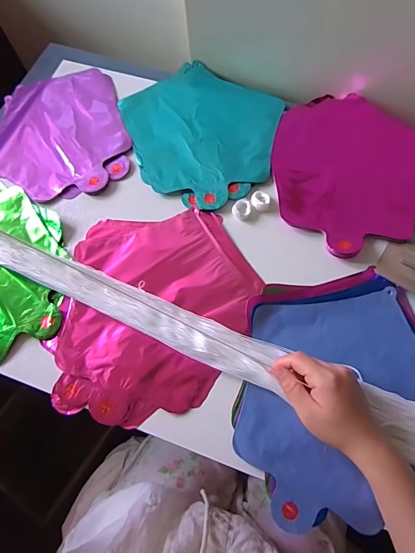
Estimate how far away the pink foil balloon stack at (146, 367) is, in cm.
43.6
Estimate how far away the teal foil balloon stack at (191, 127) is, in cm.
53.7
